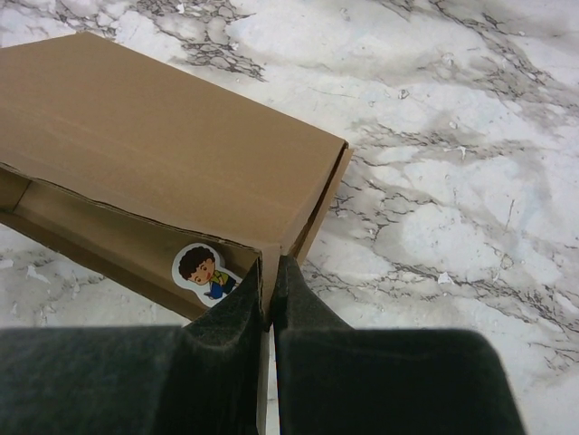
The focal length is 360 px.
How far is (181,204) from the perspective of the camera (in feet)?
0.476

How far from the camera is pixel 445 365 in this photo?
0.105 ft

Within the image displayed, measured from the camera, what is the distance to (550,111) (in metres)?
0.253

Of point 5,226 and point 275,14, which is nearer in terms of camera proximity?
point 5,226

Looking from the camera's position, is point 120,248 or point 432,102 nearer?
point 120,248

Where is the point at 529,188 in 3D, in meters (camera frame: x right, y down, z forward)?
(0.164, -0.021, 0.243)

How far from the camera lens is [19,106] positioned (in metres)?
0.166

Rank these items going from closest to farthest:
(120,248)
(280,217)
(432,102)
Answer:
(280,217) → (120,248) → (432,102)

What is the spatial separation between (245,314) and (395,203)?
0.180 metres

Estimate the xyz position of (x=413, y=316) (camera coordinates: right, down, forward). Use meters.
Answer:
(0.079, 0.063, 0.229)

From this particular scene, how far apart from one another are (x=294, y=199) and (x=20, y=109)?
13.5cm

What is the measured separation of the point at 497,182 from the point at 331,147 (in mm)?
124

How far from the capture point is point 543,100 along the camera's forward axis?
0.835 feet

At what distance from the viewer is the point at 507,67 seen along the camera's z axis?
260 mm

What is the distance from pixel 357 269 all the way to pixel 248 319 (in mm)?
162

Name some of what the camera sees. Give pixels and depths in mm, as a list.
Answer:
- cartoon boy sticker (206, 270): 218 mm

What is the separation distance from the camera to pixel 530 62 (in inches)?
10.25

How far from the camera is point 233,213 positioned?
147 millimetres
